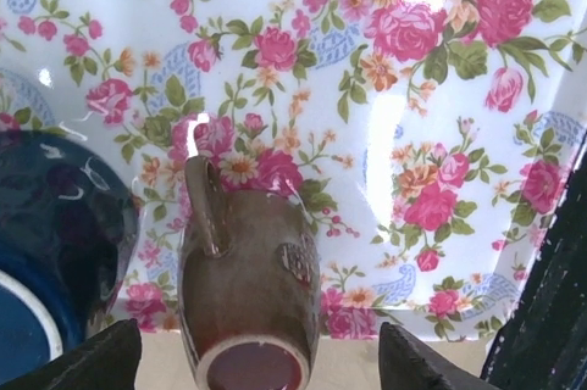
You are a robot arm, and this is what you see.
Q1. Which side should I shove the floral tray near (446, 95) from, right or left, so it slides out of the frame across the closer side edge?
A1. Left

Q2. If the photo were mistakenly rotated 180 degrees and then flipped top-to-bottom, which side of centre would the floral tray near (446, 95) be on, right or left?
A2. Left

